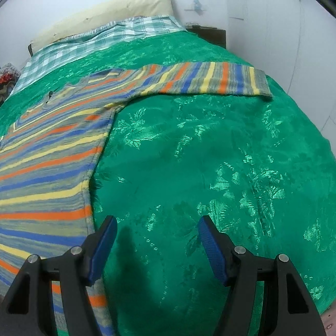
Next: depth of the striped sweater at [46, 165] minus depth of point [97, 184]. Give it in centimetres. approximately 2.6 cm
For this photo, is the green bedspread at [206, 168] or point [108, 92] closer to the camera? the green bedspread at [206, 168]
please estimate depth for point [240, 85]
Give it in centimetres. approximately 21.9 cm
